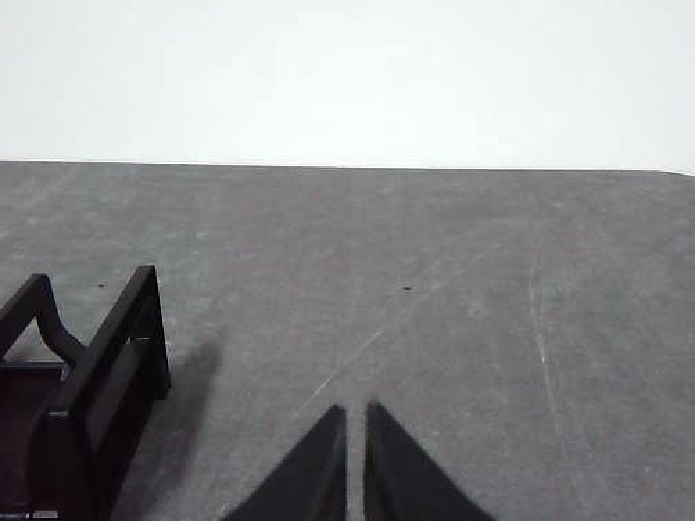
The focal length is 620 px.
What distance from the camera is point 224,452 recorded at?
0.313 meters

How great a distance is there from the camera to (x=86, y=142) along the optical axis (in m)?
0.713

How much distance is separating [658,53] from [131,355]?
0.623 meters

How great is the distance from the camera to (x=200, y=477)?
0.298 meters

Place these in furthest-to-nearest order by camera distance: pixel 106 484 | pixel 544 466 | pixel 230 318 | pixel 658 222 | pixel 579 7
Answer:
pixel 579 7
pixel 658 222
pixel 230 318
pixel 544 466
pixel 106 484

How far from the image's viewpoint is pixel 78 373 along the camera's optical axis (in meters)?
0.244

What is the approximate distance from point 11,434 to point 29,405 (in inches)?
0.90

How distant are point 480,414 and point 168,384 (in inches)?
6.87

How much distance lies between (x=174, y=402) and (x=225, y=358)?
0.155 ft

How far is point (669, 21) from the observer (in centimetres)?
65.2

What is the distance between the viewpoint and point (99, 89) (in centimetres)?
68.8

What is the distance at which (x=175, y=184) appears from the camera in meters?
0.659

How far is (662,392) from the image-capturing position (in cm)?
36.4

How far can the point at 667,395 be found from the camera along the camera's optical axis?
0.361 m

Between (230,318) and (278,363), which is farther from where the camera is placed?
(230,318)

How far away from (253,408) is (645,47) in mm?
574

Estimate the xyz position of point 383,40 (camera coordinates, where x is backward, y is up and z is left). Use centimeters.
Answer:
(-66.4, 23.1, -3.8)

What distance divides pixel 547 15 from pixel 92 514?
61.9cm

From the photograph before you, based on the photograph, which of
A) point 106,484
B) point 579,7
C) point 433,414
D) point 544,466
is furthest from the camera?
point 579,7

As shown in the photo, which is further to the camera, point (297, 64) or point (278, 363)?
point (297, 64)

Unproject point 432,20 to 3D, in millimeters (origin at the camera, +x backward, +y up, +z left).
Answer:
(-654, 249, -88)

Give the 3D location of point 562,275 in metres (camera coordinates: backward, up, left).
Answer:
(-0.498, -0.012, -0.171)
